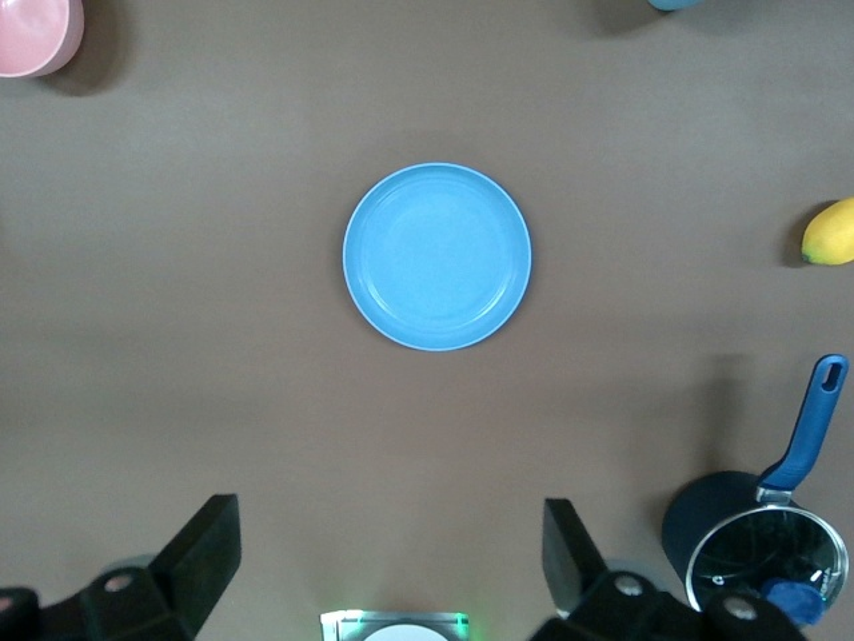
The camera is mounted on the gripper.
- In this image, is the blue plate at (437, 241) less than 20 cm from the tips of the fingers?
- No
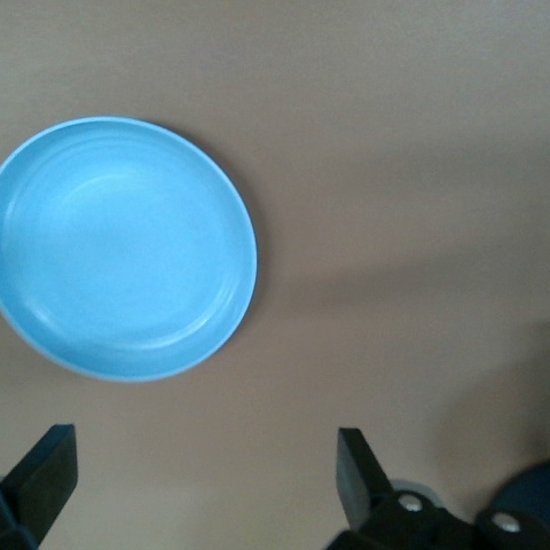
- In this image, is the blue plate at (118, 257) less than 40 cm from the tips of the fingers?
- Yes
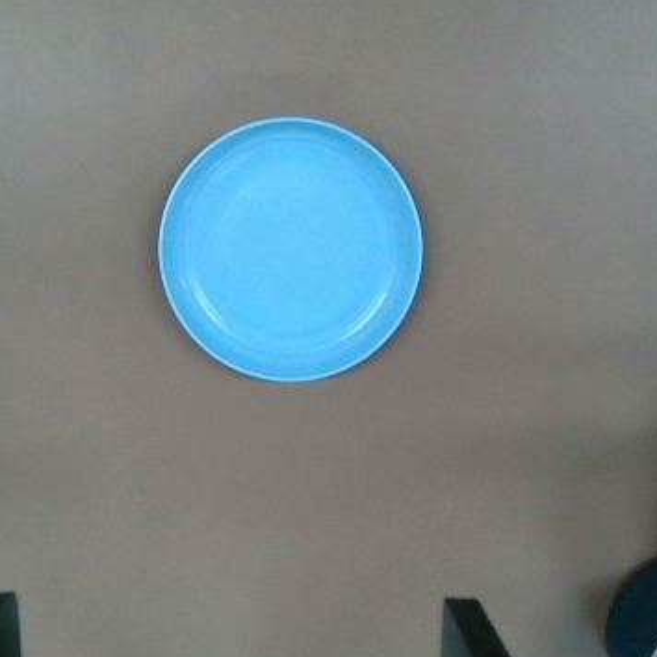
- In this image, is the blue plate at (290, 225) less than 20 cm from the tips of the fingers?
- No
